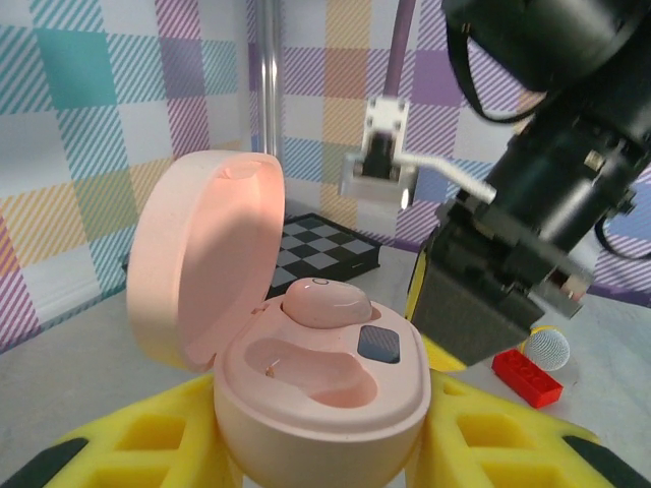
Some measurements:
- true distance the pink charging case located at [326, 391] to the spot at [475, 50]: 28.2 inches.
- the spot at [560, 190] observed depth: 7.1 inches.
- foreground pick, the spot at [356, 334] vs the spot at [522, 135]: The spot at [356, 334].
- the pink charging case located at [326, 391] depth: 2.6 inches.
- viewer distance to the spot at [221, 18]: 27.0 inches.
- depth reading for the spot at [475, 50]: 25.3 inches.
